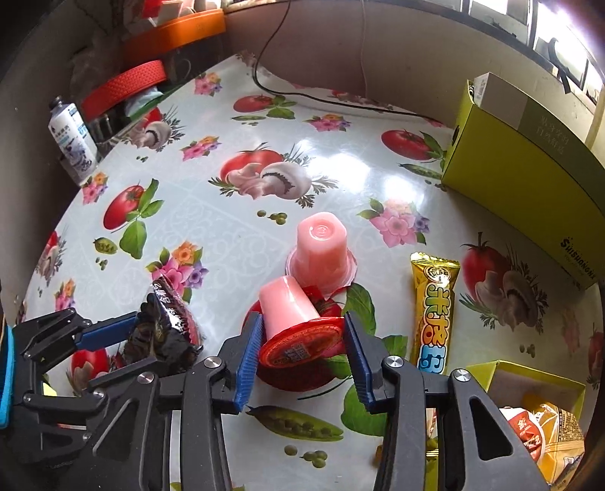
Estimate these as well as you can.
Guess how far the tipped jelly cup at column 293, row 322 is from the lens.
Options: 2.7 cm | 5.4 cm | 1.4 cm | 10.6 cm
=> 10.6 cm
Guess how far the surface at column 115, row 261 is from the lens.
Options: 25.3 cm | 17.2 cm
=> 17.2 cm
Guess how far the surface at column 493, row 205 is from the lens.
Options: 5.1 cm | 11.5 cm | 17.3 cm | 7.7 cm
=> 17.3 cm
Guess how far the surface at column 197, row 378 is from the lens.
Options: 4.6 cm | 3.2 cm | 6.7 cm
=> 6.7 cm
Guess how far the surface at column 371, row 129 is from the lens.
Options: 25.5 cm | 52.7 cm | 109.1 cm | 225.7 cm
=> 25.5 cm
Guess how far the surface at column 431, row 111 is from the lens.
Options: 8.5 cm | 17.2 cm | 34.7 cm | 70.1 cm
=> 34.7 cm
